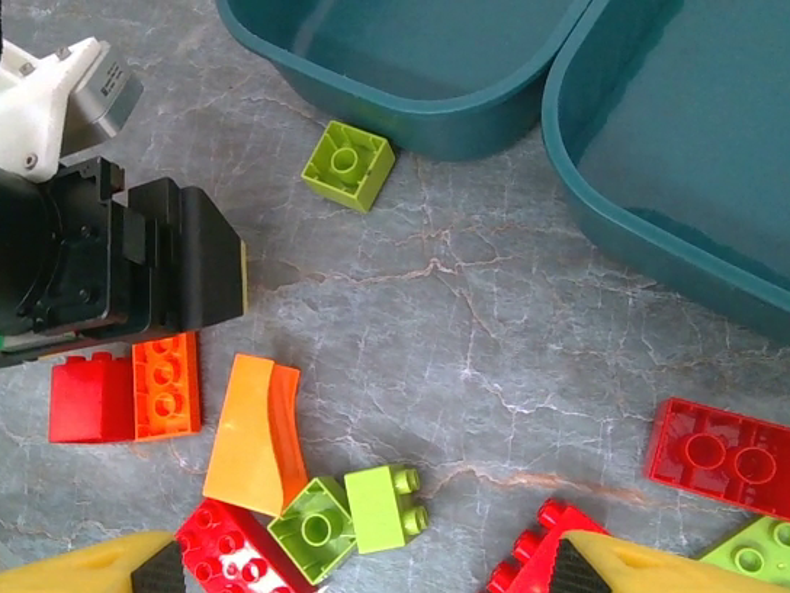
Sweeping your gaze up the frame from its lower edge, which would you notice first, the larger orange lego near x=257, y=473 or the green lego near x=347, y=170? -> the larger orange lego
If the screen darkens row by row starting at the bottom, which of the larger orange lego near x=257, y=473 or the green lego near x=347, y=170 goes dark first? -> the larger orange lego
